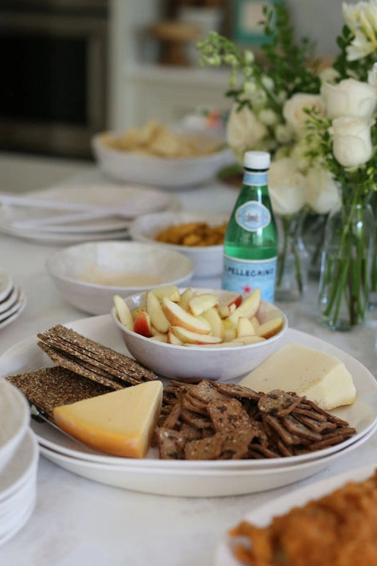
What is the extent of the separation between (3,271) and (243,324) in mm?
472

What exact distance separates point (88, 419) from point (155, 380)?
159 millimetres

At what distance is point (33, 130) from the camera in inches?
151

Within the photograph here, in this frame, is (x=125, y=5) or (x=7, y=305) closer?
(x=7, y=305)

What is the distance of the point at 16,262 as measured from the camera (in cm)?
151

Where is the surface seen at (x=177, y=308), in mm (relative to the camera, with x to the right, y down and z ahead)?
(-16, 35, 1011)

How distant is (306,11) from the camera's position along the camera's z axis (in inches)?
144

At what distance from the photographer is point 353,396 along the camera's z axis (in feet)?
3.08

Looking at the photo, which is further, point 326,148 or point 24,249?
point 24,249

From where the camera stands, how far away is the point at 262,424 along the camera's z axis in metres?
0.83

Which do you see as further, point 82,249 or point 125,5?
point 125,5

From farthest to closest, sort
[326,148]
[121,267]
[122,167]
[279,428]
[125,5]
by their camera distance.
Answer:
[125,5]
[122,167]
[121,267]
[326,148]
[279,428]

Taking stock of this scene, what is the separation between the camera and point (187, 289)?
110cm

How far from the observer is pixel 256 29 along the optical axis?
12.0ft

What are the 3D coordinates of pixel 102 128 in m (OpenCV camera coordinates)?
(-0.45, -0.81, 3.82)

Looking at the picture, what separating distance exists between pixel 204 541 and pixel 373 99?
2.30ft

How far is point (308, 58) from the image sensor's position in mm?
1500

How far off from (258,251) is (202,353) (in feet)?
0.93

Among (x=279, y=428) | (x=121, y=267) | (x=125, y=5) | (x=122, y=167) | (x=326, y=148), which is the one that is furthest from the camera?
(x=125, y=5)

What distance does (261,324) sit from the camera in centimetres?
106

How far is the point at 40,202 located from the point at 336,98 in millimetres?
766

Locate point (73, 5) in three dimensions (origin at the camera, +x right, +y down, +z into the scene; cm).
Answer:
(-57, -137, 358)

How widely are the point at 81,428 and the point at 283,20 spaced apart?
96 centimetres
